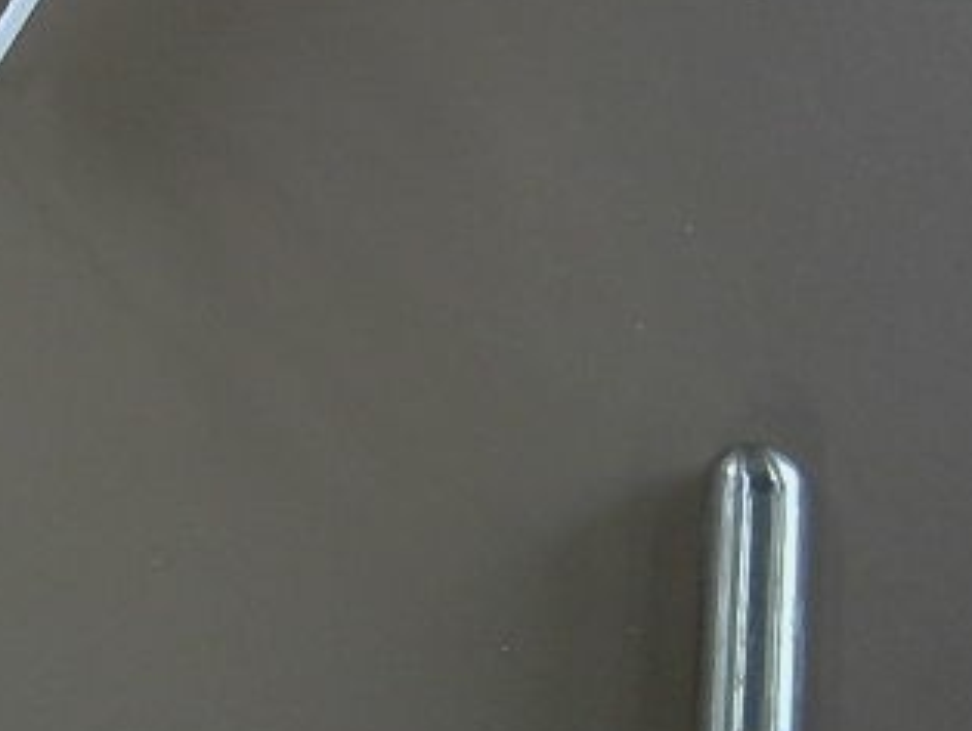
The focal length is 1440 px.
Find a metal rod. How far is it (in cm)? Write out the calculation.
Pixel: (759, 518)
Opposite edges: (703, 683), (799, 687)
Size in pixels = sqrt((799 - 703)**2 + (687 - 683)**2) = 96 px
Actual size ~ 2.2 cm
Depth = focal length * actual size / size in pixels = 1440 * 2.2 / 96 = 33.0 cm
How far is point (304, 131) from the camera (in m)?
0.377
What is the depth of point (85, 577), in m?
0.362
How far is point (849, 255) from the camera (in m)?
0.366
